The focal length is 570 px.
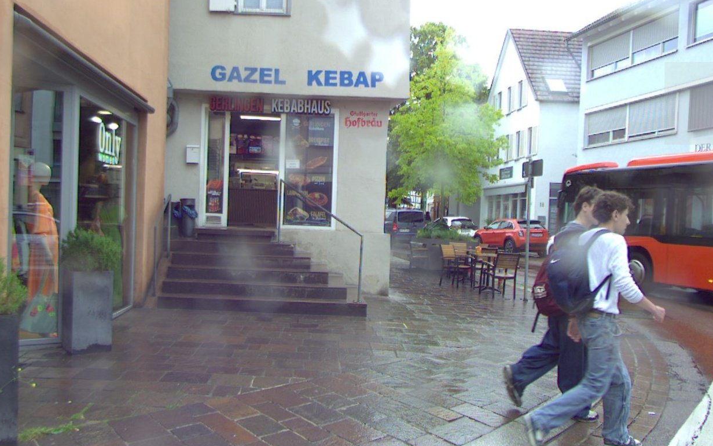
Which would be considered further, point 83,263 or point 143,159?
point 143,159

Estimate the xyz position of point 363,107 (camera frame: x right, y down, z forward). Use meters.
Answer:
(0.09, -2.02, 10.44)

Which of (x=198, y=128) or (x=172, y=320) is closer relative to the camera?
(x=172, y=320)

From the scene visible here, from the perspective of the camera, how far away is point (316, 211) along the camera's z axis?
1048 centimetres

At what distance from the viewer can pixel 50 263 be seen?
5750 mm

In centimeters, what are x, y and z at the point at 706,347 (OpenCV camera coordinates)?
(693, 240, 1203)

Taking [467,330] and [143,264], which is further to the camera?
[143,264]

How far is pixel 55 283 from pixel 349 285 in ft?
18.5

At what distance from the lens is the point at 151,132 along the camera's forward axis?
8245mm

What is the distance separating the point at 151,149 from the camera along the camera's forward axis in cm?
824

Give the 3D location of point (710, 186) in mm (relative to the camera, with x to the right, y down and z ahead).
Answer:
(7678, -772, 13231)

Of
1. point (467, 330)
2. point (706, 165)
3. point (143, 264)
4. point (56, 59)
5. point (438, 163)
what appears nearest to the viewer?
point (56, 59)

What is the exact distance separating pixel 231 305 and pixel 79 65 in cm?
371

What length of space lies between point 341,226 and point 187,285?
319 cm

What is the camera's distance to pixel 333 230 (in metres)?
10.4

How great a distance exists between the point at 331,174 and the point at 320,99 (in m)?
1.31

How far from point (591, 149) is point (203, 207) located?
19.0 m

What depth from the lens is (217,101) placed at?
1026 cm

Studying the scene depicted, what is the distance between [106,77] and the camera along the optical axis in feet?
20.7

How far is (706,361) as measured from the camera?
12047 mm

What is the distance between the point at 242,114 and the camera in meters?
12.6

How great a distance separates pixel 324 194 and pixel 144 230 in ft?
11.5

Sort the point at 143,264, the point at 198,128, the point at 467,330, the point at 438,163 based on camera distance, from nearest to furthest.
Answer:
the point at 467,330, the point at 143,264, the point at 198,128, the point at 438,163
